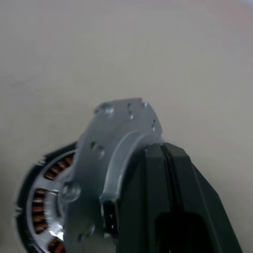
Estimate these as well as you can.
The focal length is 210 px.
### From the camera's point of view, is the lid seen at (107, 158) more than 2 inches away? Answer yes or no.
Yes

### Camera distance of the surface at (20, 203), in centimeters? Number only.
13.0

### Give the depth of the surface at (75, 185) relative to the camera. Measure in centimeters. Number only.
7.2

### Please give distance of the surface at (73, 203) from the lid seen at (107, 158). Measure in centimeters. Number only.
2.1

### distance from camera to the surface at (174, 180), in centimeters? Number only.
6.6

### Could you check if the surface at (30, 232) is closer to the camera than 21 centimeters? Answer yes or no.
Yes

